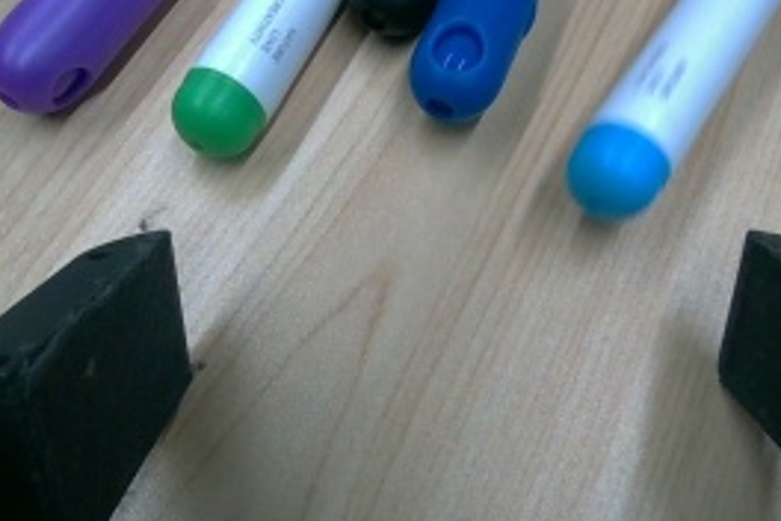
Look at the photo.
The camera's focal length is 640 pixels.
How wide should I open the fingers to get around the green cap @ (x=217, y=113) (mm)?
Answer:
14
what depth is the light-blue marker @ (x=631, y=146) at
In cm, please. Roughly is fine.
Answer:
10
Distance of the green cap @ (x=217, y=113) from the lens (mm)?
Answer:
103
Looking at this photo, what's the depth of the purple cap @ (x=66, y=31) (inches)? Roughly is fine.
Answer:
4
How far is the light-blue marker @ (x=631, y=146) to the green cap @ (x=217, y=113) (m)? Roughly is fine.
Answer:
0.06
